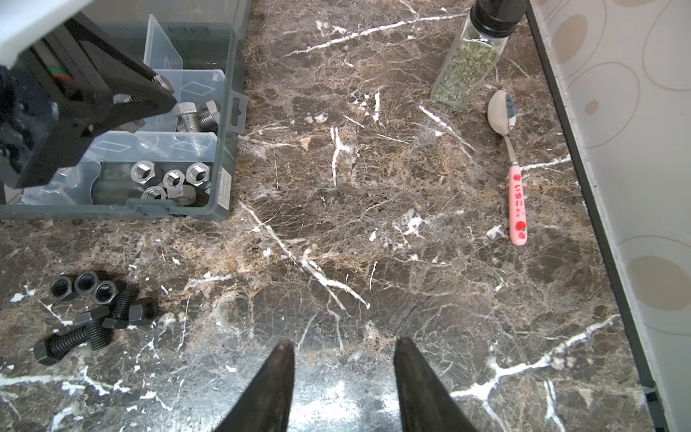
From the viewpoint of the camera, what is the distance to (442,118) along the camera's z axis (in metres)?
0.303

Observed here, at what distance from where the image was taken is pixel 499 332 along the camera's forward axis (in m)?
0.246

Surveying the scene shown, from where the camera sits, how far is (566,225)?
27.6 centimetres

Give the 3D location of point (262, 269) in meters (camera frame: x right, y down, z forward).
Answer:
(-0.086, 0.054, 0.250)

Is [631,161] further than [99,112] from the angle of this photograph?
Yes

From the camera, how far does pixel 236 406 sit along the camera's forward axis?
0.062 m

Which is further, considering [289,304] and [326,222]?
[326,222]

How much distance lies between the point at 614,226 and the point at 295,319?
422 millimetres

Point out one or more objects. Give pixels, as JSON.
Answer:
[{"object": "grey translucent plastic organiser box", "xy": [112, 213]}]

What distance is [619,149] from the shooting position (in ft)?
1.026

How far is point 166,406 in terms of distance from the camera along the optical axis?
21.8cm

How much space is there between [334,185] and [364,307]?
0.126 meters

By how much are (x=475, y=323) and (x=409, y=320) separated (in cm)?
6.8

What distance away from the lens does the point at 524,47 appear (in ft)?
1.097

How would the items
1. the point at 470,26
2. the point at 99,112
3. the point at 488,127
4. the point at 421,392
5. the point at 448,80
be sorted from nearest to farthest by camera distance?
1. the point at 421,392
2. the point at 99,112
3. the point at 470,26
4. the point at 448,80
5. the point at 488,127

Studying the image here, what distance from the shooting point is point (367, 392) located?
0.228m

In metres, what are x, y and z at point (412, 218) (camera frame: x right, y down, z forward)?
(0.074, 0.005, 0.270)

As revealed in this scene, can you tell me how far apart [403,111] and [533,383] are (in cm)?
30.2
